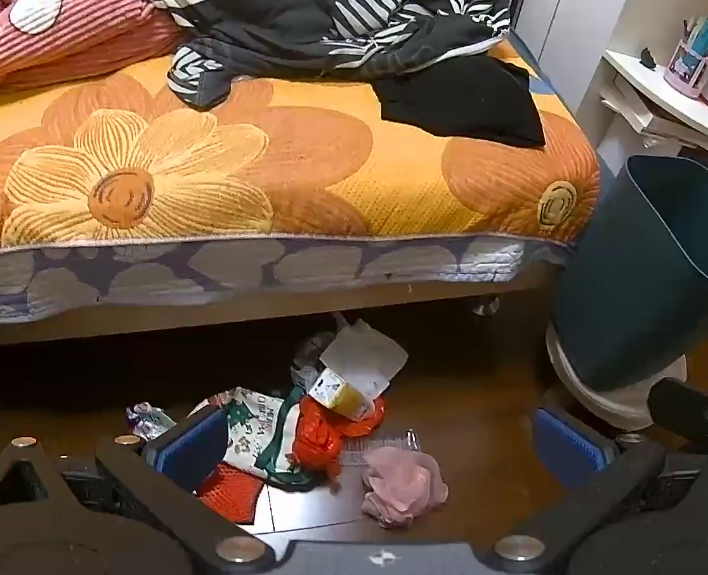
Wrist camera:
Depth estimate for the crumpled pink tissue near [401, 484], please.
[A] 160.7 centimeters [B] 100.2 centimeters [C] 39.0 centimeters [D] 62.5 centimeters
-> D
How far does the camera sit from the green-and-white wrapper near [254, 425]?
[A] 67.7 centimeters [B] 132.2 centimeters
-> A
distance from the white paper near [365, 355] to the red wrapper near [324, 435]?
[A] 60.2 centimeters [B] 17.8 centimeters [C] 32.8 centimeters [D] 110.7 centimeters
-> B
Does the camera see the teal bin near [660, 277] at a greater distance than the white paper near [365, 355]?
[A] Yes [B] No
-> B
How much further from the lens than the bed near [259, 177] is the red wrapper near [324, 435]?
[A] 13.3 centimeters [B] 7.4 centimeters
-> A
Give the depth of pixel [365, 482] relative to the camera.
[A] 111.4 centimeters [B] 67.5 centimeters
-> B
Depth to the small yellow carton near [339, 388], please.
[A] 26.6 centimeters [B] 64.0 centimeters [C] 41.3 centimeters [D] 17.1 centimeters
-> B
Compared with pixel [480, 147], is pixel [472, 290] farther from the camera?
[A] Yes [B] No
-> A
